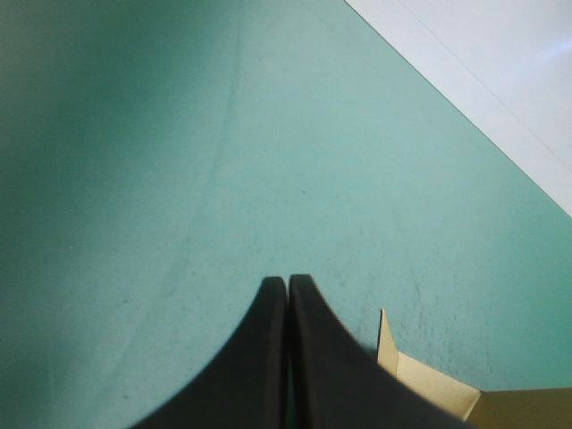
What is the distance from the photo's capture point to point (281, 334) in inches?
3.46

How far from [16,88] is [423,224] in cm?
36.9

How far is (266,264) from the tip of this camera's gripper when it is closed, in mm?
209

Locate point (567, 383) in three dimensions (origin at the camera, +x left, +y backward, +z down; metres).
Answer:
(-0.322, -0.502, 0.216)

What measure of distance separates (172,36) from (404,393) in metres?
0.342

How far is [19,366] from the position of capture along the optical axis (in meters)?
0.223

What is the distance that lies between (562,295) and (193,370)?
0.504 metres

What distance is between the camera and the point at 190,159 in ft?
1.058

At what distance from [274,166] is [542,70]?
37.8 cm

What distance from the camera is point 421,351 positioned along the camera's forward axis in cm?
38.8

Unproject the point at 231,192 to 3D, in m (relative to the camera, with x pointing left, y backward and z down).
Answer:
(0.038, -0.333, 0.000)

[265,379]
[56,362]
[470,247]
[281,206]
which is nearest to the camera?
[265,379]

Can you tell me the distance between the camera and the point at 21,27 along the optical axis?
11.23 inches

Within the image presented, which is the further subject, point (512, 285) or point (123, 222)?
point (512, 285)

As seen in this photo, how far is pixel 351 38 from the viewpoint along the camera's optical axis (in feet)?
1.631

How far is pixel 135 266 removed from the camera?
273mm

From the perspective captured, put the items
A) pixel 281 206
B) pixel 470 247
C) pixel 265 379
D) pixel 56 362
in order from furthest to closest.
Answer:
1. pixel 470 247
2. pixel 281 206
3. pixel 56 362
4. pixel 265 379

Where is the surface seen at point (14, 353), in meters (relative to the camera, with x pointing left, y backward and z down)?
(0.134, -0.224, 0.081)

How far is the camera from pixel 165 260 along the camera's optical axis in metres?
0.285

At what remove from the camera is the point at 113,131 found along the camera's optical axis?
296 mm

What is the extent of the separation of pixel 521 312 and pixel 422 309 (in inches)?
6.64

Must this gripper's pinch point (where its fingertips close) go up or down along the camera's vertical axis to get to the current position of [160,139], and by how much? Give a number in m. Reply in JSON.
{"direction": "up", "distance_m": 0.069}

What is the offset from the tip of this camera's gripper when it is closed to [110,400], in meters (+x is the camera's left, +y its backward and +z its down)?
(0.094, -0.120, 0.081)

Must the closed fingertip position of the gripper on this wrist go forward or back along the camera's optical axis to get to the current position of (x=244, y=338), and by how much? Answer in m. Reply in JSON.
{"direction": "back", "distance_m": 0.035}

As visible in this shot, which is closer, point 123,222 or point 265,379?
point 265,379

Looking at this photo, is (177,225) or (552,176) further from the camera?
(552,176)

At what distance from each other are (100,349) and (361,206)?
250 millimetres
